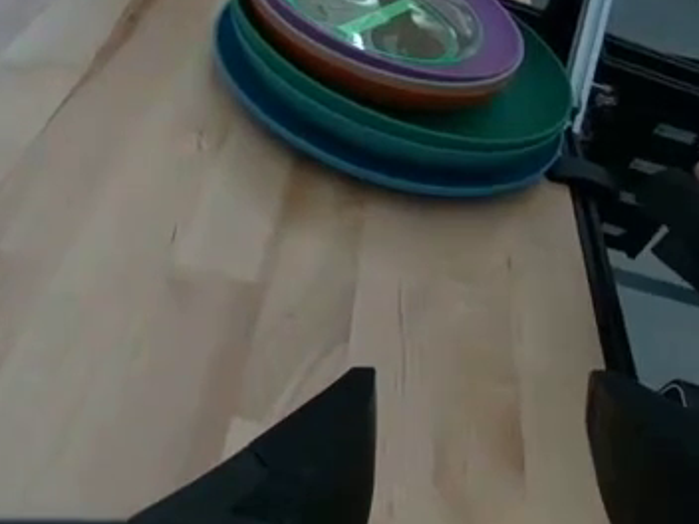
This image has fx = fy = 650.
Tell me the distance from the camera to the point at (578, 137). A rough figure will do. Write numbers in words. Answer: Five hundred twenty-one millimetres
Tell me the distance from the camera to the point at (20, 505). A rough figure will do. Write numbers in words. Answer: Two hundred forty-three millimetres
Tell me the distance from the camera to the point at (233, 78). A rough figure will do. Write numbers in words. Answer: Four hundred twenty-five millimetres
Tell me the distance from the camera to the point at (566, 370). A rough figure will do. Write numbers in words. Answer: Three hundred forty-seven millimetres
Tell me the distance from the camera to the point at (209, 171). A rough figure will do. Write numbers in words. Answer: Three hundred ninety-two millimetres
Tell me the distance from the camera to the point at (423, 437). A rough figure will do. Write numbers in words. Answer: Two hundred ninety-eight millimetres
